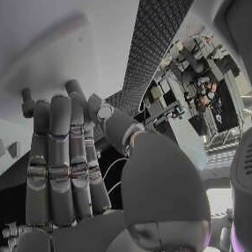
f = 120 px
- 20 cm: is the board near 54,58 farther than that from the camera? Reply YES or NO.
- NO.
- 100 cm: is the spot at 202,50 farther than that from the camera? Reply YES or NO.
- YES.
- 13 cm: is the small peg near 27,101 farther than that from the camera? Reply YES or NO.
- NO.
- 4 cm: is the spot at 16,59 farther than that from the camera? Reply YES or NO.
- YES.
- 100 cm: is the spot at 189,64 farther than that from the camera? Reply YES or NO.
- YES.
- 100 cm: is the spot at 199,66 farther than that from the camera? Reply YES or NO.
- YES.
